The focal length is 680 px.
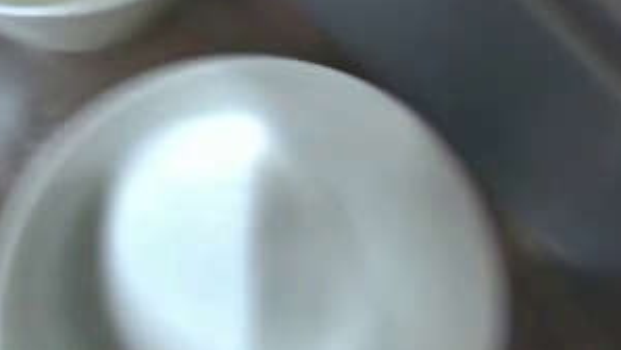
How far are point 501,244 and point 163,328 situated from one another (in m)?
0.117

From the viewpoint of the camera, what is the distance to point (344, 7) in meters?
0.221

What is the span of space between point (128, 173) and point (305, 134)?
0.054 m

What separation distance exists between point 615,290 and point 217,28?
16.4 centimetres

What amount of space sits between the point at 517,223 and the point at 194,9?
129 millimetres

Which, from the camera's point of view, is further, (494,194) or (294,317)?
(494,194)

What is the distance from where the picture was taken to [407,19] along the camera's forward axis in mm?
227

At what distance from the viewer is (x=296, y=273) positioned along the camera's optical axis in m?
0.213

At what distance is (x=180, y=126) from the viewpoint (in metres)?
0.198

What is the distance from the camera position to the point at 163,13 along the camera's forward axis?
204mm

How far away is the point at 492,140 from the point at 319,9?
2.85 inches

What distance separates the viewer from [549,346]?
0.812 ft

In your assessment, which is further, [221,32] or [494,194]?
[494,194]

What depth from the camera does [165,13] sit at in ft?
0.671

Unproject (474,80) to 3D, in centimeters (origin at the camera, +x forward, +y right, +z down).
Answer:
(23.5, 5.2, -3.1)

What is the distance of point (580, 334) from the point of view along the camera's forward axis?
0.823ft

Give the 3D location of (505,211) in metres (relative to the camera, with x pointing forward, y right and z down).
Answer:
(0.240, 0.064, 0.012)

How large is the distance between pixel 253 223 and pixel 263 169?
0.017m

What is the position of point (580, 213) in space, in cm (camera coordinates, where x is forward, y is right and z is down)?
(24.8, 9.0, 1.3)

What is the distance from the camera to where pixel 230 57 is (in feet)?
0.690
